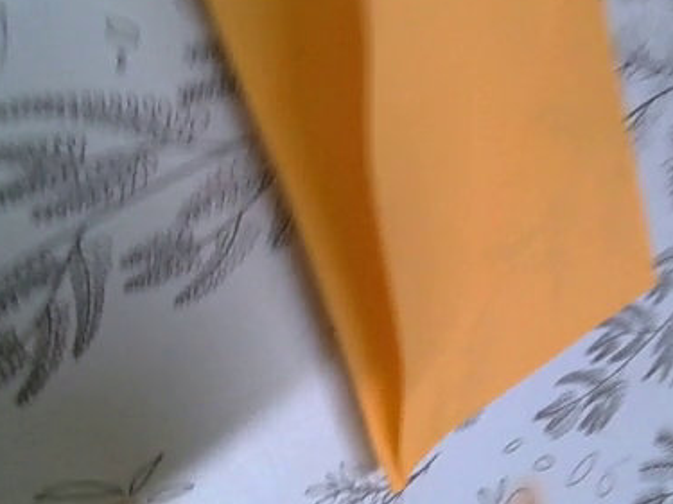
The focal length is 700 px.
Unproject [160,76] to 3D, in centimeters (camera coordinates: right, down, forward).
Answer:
(-2.6, -2.6, 11.1)

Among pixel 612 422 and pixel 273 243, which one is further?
pixel 612 422

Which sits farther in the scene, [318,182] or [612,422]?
[612,422]

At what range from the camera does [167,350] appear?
0.11 metres

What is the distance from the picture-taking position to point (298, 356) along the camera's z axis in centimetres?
12.4

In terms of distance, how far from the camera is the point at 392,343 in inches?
5.15

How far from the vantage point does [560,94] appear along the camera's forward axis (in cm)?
15.5

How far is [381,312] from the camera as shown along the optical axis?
0.13 meters

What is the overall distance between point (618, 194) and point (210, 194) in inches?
4.07

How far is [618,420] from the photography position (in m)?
0.17

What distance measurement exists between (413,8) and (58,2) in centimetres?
5.9

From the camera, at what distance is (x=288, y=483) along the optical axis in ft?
0.40

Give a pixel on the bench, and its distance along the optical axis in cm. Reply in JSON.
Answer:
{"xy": [27, 269], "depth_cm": 10.2}

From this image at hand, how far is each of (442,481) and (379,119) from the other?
0.07 meters

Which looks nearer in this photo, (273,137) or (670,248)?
(273,137)

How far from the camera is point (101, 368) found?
0.352 feet

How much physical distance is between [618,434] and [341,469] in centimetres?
8.4

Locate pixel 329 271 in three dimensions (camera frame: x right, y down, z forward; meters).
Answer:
(-0.001, 0.004, 0.125)
